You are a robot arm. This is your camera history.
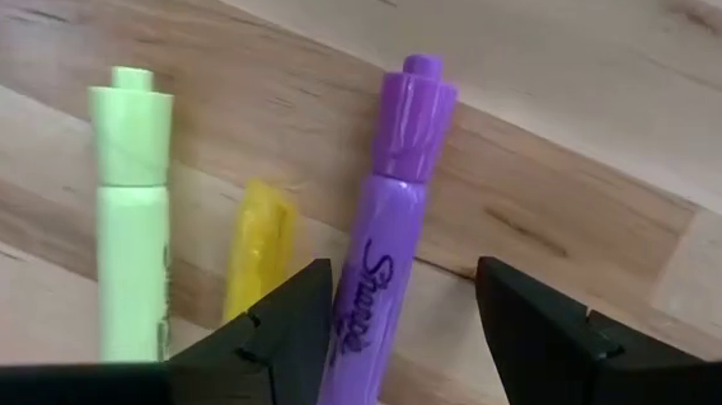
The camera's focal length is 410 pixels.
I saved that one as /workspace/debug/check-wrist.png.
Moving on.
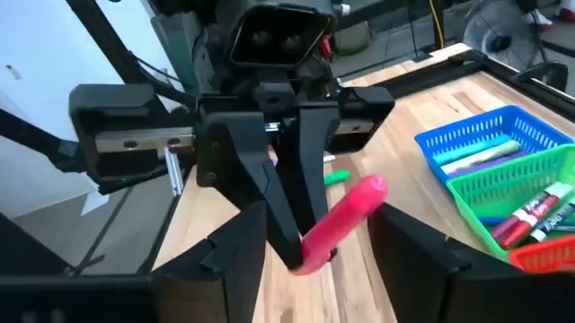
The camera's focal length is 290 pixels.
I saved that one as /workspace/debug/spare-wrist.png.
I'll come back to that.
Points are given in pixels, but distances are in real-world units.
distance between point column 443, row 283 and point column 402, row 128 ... 55.7 cm
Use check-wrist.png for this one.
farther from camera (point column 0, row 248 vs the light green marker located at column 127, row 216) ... Point column 0, row 248
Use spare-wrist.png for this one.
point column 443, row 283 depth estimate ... 6.2 cm
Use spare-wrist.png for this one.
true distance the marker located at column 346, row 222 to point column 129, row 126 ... 11.2 cm
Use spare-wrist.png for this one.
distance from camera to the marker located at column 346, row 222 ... 9.9 cm
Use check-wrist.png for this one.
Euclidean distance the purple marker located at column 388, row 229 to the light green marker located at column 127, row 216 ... 6.8 cm
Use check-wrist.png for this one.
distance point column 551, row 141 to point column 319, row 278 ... 7.0 cm
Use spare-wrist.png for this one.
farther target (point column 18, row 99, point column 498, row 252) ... Point column 18, row 99
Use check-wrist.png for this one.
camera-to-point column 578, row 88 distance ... 10.6 cm
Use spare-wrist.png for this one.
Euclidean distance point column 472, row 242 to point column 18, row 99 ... 316.1 cm
